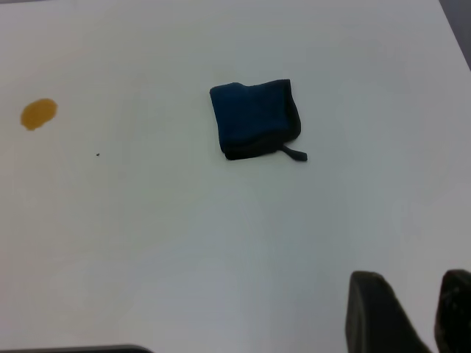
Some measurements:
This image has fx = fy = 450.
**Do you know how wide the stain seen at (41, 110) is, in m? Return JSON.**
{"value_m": 0.053}

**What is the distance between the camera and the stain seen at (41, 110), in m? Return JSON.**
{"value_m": 0.627}

